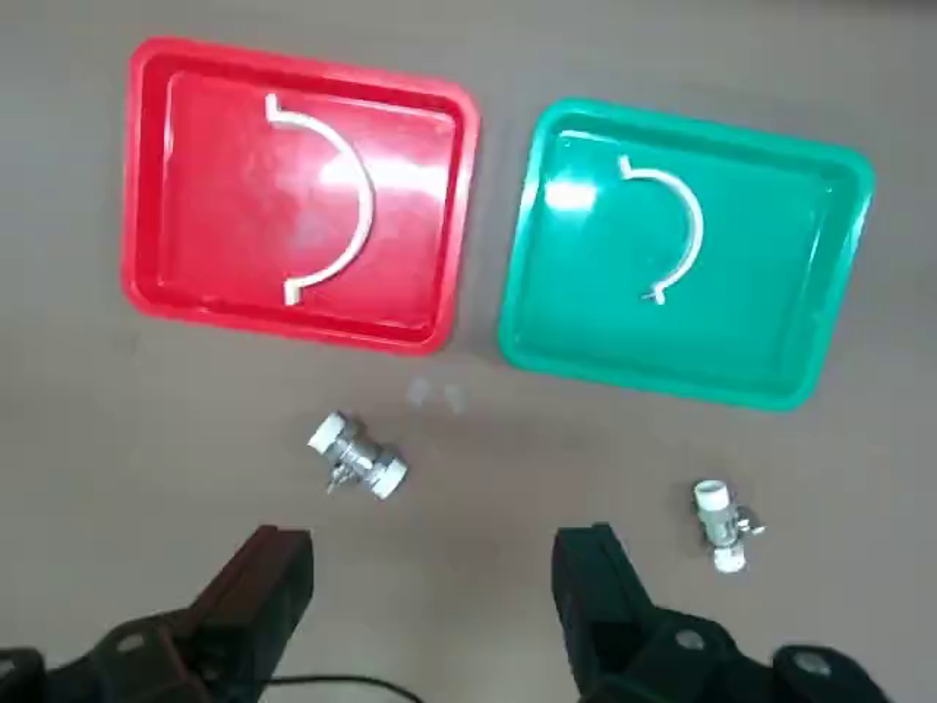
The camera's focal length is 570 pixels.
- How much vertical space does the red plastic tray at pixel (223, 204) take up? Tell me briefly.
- I'd say 26 millimeters.
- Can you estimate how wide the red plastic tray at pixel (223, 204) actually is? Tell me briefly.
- Just about 333 millimeters.
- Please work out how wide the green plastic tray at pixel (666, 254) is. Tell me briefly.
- Best guess: 334 millimeters.
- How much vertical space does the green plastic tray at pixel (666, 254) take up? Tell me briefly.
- It stands 24 millimeters high.
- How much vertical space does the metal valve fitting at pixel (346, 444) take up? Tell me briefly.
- It's 48 millimeters tall.
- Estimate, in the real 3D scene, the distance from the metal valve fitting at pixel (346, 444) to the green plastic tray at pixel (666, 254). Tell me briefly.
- 379 millimeters
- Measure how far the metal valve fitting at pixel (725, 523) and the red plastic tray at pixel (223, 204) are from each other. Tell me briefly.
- approx 625 millimeters
